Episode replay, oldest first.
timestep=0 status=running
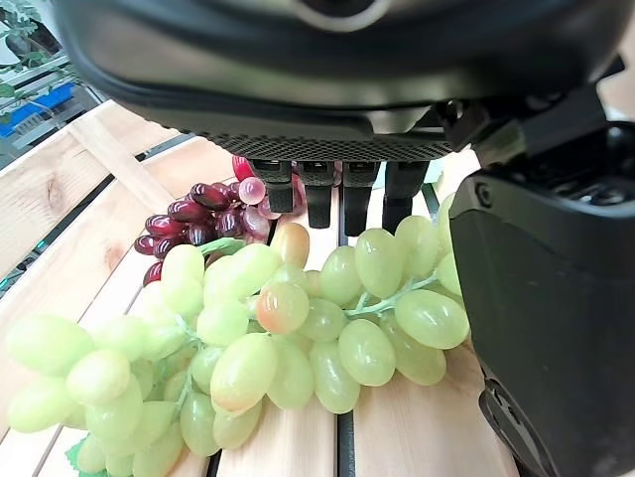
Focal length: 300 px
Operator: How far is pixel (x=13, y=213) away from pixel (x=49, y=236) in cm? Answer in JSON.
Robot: {"answer_cm": 3.1}
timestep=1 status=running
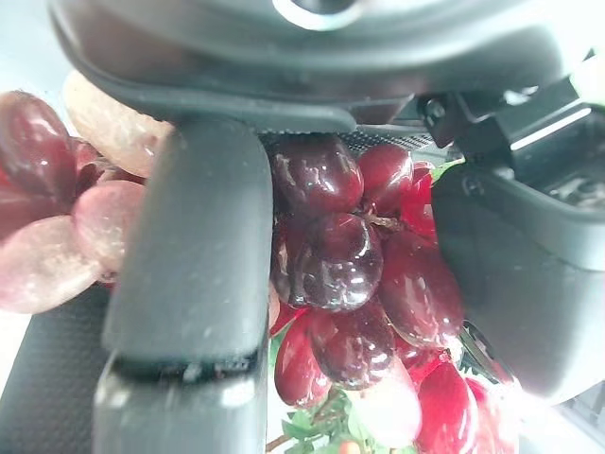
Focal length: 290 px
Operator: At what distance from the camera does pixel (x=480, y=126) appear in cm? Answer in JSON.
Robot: {"answer_cm": 5.5}
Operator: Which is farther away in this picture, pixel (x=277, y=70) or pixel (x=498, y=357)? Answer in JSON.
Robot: {"answer": "pixel (x=498, y=357)"}
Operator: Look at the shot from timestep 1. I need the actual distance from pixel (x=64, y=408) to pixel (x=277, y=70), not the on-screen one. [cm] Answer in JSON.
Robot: {"answer_cm": 13.3}
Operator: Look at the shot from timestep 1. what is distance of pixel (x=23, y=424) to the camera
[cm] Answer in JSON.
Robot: {"answer_cm": 9.9}
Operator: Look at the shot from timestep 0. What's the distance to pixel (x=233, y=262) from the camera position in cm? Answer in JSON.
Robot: {"answer_cm": 14.9}
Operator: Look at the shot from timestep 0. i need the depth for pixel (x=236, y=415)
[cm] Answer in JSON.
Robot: {"answer_cm": 12.9}
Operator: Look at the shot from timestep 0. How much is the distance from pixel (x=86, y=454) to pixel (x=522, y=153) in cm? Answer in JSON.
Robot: {"answer_cm": 20.6}
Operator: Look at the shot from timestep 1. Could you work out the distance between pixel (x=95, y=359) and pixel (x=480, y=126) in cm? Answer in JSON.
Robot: {"answer_cm": 14.3}
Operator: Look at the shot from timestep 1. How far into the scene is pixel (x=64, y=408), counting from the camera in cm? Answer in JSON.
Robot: {"answer_cm": 10.0}
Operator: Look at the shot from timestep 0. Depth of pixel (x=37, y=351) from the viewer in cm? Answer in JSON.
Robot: {"answer_cm": 10.4}
